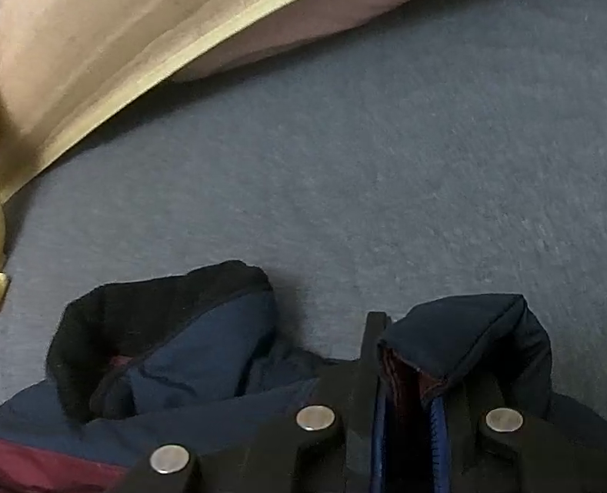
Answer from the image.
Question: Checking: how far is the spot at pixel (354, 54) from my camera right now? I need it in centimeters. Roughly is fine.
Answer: Close to 44 centimeters.

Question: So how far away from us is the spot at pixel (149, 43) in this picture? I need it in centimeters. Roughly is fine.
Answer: About 46 centimeters from the camera.

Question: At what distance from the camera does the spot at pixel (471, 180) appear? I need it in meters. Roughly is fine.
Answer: 0.28 meters.

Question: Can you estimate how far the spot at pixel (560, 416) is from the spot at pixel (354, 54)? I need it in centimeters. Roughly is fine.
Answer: Approximately 38 centimeters.

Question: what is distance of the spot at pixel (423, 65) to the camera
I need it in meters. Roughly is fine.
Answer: Depth: 0.38 meters.

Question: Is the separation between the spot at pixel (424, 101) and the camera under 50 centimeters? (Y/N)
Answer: Y

